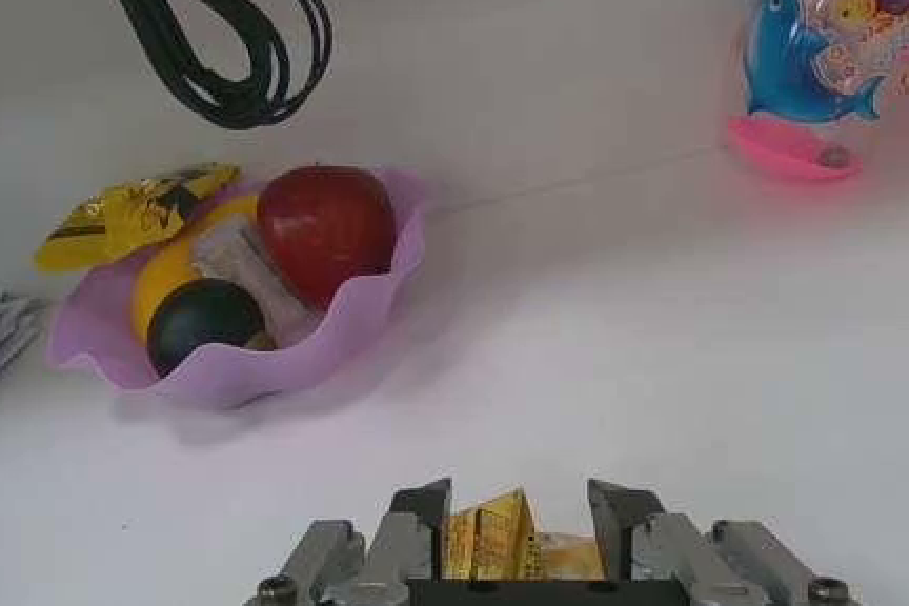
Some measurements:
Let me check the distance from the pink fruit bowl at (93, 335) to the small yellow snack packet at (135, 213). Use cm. 7.3
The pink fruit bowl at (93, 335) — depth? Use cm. 45.0
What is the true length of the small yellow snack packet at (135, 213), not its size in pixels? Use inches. 5.4
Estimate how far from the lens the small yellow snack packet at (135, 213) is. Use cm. 46.7
